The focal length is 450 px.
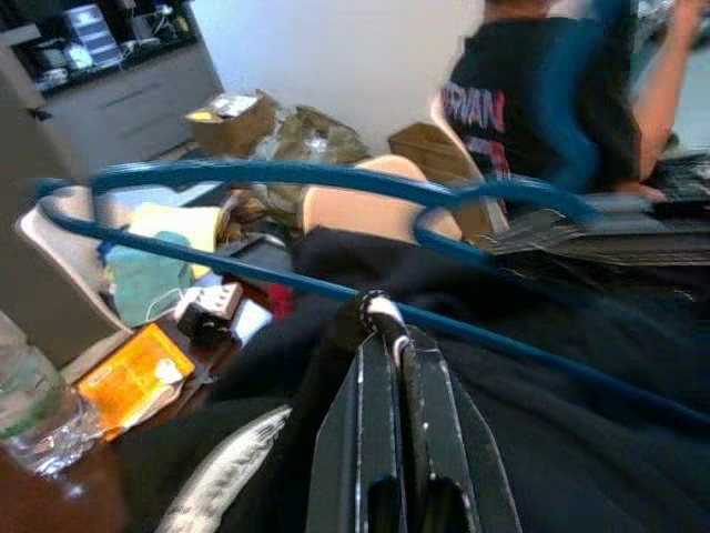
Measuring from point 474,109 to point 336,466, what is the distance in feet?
2.740

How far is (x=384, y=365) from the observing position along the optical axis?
0.276 feet

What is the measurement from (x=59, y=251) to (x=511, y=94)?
1023 mm

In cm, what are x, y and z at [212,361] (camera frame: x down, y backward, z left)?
(11.3, -54.1, 17.1)

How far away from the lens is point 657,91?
2.666 feet

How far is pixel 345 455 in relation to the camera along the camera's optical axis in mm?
66

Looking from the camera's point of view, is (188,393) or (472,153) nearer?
(188,393)

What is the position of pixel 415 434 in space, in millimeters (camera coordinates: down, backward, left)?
(26, -69, -9)

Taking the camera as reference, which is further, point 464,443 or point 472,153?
point 472,153

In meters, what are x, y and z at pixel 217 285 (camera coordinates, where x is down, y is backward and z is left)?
(0.028, -0.666, 0.202)

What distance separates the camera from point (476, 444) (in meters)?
0.068

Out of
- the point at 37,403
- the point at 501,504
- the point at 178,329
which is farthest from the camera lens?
the point at 178,329

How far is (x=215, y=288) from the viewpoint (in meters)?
0.651

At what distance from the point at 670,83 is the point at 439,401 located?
979 mm

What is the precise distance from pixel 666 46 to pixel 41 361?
1.047 metres

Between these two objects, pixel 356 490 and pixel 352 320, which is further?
pixel 352 320

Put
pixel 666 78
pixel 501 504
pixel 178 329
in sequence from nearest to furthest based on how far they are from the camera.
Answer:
pixel 501 504, pixel 178 329, pixel 666 78

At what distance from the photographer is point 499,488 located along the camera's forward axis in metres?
0.062

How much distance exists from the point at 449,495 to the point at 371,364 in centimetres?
2.9

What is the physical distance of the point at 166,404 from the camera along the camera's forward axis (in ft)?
1.658

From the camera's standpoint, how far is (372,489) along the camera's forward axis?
0.060 meters

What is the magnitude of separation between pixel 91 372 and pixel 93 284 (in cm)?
59.9

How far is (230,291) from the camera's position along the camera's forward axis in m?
0.640
